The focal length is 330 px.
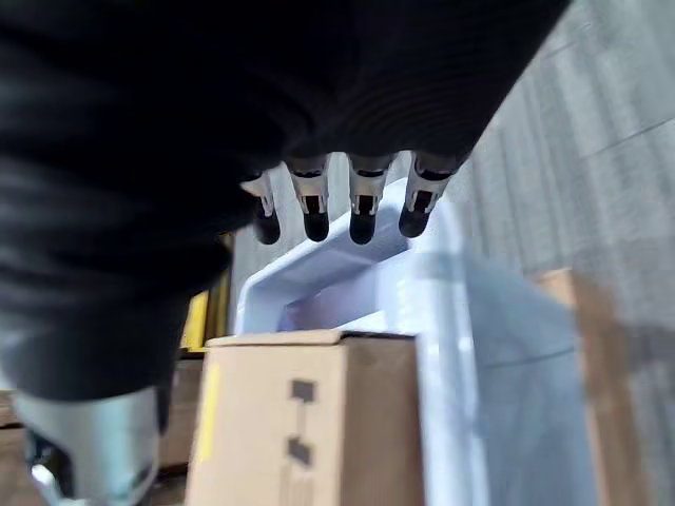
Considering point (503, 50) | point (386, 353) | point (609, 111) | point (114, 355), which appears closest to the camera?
point (503, 50)

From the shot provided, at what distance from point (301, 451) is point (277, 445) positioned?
0.030m

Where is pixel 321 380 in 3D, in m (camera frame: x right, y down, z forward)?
(0.000, 0.064, 0.191)

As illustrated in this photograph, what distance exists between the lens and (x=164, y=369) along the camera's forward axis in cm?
10.8

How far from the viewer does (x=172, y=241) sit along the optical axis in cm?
7.1

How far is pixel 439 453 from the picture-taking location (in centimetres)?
17.8

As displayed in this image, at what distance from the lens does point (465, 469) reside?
17.6 centimetres

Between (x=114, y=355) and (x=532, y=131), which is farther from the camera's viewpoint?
(x=532, y=131)

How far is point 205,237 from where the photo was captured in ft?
0.244

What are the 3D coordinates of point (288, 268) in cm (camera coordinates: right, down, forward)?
(-3.9, -0.2, 39.4)

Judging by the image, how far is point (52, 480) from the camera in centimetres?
16.0

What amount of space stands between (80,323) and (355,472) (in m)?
0.151

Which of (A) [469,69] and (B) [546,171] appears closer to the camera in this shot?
(A) [469,69]

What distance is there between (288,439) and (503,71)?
0.215 m

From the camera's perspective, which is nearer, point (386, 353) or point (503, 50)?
point (503, 50)

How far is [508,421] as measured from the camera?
0.708 ft

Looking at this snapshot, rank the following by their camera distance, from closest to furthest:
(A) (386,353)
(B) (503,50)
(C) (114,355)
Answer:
(B) (503,50) < (C) (114,355) < (A) (386,353)

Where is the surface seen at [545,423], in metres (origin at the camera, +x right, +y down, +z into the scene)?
(0.176, 0.120, 0.257)

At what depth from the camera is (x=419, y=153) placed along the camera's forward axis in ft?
0.316

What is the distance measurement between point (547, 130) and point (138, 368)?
671 millimetres

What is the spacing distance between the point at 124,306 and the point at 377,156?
0.079 metres

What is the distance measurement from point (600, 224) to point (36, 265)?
2.067 feet

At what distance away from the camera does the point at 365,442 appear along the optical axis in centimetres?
17.5
